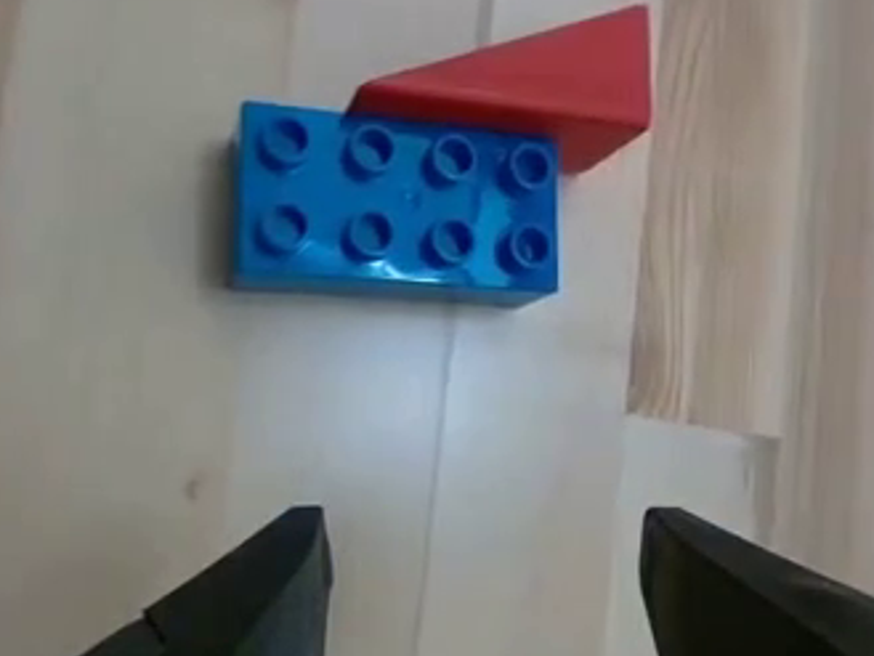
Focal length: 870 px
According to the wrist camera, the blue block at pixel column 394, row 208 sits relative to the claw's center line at 0.031 meters up.
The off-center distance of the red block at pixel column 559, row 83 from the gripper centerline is 0.017 meters to the right.
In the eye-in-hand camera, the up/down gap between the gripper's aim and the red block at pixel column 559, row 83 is 0.054 meters up.
